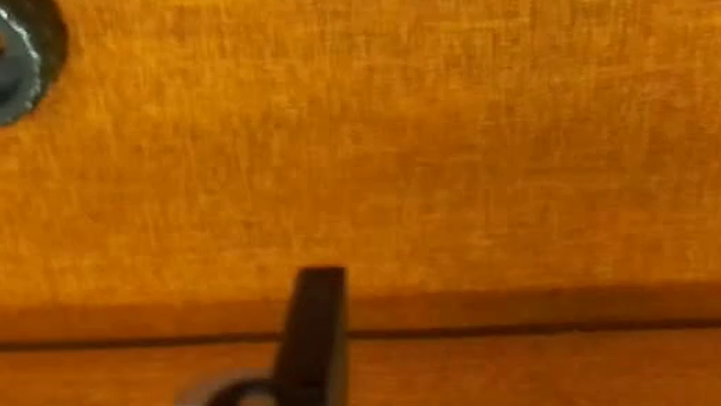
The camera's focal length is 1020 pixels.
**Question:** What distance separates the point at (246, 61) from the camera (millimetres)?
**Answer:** Depth: 430 millimetres.

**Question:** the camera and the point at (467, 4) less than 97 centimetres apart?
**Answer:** yes

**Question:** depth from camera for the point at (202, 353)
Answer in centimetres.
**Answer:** 50.2 centimetres from the camera.

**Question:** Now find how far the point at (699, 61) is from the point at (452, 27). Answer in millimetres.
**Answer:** Best guess: 104 millimetres.

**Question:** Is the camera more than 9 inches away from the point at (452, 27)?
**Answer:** yes

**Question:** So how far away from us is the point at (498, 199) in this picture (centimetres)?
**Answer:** Maybe 45.4 centimetres.

